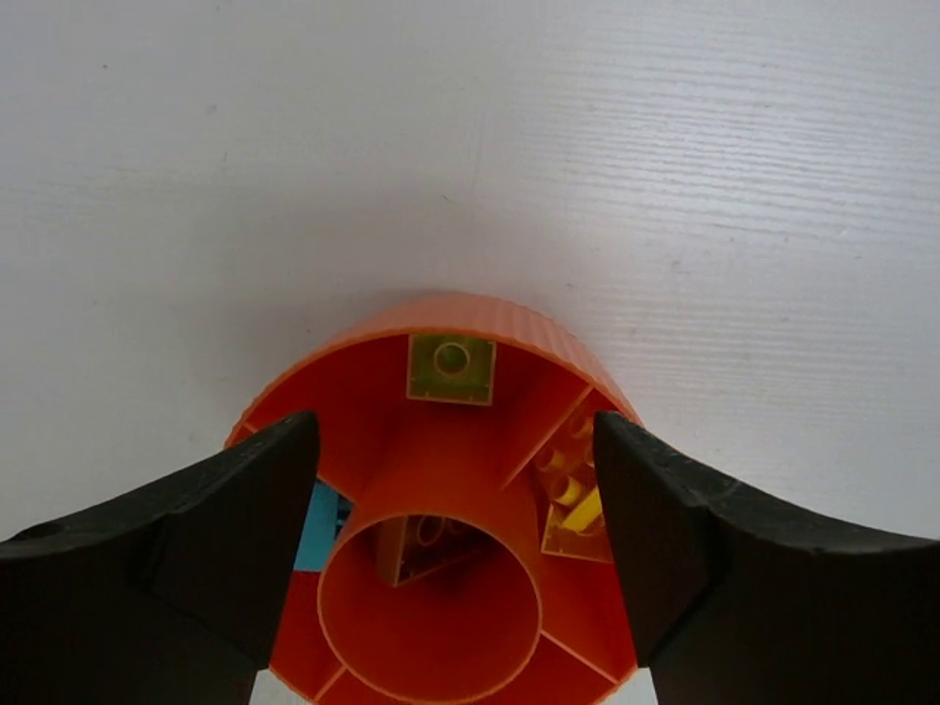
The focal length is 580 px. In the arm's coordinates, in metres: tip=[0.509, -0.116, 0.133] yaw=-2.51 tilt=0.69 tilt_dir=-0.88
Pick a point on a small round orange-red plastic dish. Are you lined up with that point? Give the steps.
Small round orange-red plastic dish: at (456, 403)
Spot straight below the gripper: (466, 372)
Error right in the image ≈ -0.005 m
Error up in the image ≈ -0.011 m
Image right, in the arm's axes = (cos(yaw), sin(yaw)) = (cos(-2.51), sin(-2.51)) = (-0.807, -0.590)
Image up, in the arm's axes = (-sin(yaw), cos(yaw)) = (0.590, -0.807)
Move = error right × image right + error up × image up = -0.005 × (-0.807, -0.590) + (-0.011) × (0.590, -0.807) = (-0.002, 0.012) m
Target = tip + move = (0.509, -0.116) + (-0.002, 0.012) = (0.507, -0.104) m
Distance to move = √((-0.002)² + 0.012²) = 0.012 m
Lined up (within 0.02 m)? 0.012 < 0.02, so yes
